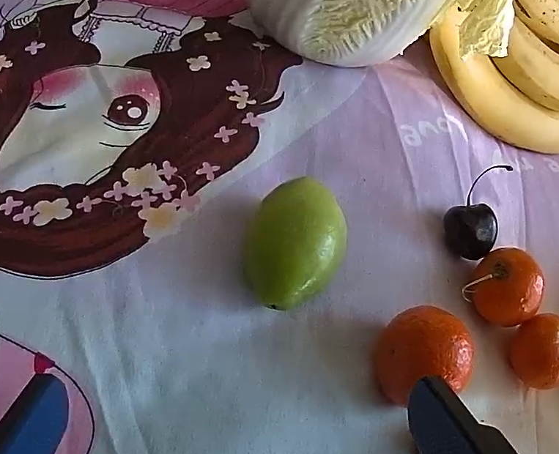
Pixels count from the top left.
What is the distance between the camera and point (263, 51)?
24.9 cm from the camera.
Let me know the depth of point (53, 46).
About 21.2 cm.
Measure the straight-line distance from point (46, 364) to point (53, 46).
Around 17.1 cm, point to point.
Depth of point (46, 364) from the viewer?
I'd say 14.3 cm.
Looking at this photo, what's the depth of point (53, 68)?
It's roughly 20.7 cm from the lens.
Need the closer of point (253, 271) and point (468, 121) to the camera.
Going with point (253, 271).
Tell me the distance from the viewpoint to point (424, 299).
Point (424, 299) sits about 19.4 cm away.
